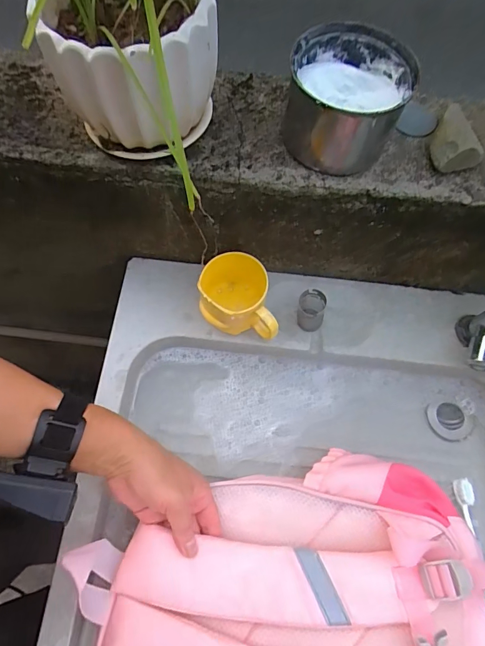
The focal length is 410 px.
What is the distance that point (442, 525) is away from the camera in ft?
1.331

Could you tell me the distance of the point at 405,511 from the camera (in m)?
0.408

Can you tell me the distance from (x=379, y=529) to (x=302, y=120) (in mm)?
392

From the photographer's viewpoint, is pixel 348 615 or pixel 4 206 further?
pixel 4 206

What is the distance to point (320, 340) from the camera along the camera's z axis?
488mm

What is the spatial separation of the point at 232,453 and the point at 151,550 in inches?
5.19

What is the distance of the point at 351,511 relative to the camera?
1.352 feet

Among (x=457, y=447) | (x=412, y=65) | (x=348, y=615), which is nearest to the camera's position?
(x=412, y=65)

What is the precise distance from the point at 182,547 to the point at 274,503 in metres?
0.104

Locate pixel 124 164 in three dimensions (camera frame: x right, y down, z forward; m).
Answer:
(-0.107, -0.143, 0.373)

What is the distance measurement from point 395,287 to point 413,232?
0.340 ft

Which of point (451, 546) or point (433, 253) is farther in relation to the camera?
point (433, 253)

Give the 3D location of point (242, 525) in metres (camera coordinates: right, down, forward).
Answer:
(0.000, 0.204, 0.416)

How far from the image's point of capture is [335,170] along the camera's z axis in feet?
1.230

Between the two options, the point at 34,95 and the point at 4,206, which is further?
the point at 4,206

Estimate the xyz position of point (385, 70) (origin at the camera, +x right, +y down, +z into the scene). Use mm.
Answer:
(126, -221, 361)

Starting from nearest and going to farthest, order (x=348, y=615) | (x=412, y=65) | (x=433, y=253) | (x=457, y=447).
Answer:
1. (x=412, y=65)
2. (x=348, y=615)
3. (x=433, y=253)
4. (x=457, y=447)

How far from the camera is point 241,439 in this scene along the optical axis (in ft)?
1.576

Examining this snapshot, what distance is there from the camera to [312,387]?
0.503 meters

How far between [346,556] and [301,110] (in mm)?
414

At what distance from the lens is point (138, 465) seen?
1.171 feet

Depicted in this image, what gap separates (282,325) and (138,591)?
0.997 ft

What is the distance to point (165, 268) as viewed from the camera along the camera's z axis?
1.670 feet
